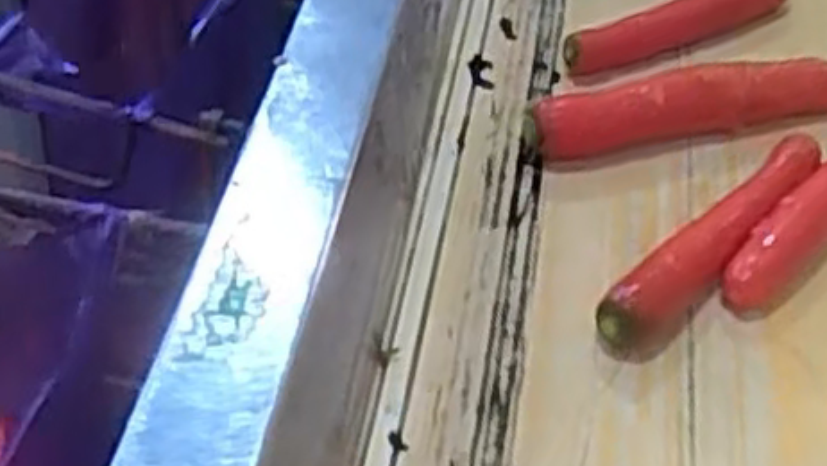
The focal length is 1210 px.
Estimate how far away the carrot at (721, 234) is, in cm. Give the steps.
Edge pixels: (602, 346), (819, 148)
Real size: about 17.1 cm
Apparent size = sqrt((819 - 602)^2 + (346 - 148)^2) = 294 px
Depth = focal length * real size / apparent size = 1210 * 17.1 / 294 = 70.4 cm
